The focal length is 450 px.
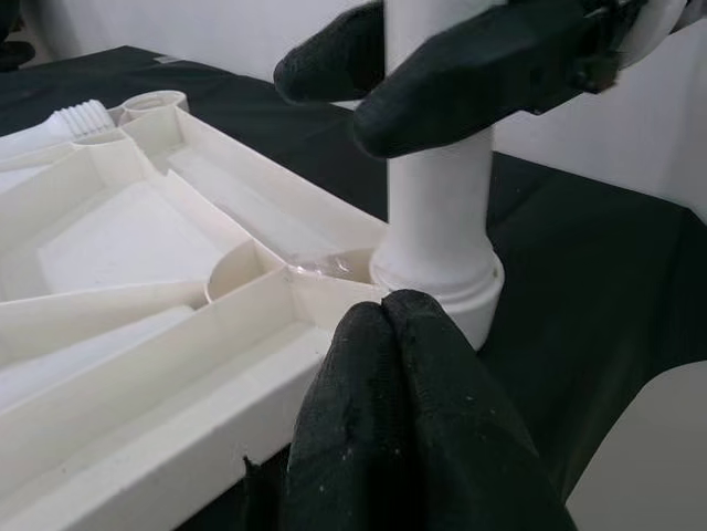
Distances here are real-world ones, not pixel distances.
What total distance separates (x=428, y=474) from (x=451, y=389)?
0.038 ft

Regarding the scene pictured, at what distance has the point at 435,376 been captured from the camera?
0.06m

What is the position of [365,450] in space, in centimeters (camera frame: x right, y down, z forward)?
(0.1, 2.3, 5.5)

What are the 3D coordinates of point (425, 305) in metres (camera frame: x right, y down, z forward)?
(0.013, 0.008, 0.087)

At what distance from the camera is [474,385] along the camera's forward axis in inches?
2.51

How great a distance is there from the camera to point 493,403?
0.06m

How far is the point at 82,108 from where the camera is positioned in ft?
0.89

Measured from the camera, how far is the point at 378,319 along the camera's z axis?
83 mm

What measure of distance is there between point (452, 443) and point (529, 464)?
1.0cm

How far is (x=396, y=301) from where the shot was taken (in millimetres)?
96

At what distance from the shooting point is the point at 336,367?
0.07 m

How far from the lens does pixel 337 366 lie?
7.0cm

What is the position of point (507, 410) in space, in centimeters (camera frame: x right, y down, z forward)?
(2.1, 2.0, 6.3)

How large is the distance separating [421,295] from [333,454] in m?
0.05

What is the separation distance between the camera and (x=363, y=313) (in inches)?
3.43
